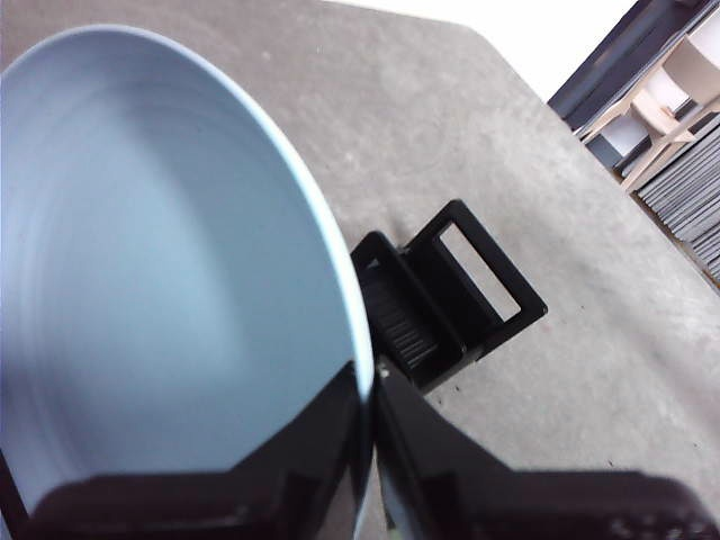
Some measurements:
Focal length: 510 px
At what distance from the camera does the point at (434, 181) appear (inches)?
23.4 inches

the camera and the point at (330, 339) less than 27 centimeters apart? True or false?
True

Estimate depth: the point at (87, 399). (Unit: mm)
191 millimeters

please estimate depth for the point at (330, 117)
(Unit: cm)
56.1 centimeters

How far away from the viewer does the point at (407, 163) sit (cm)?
58.6 centimeters

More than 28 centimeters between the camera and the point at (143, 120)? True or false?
False

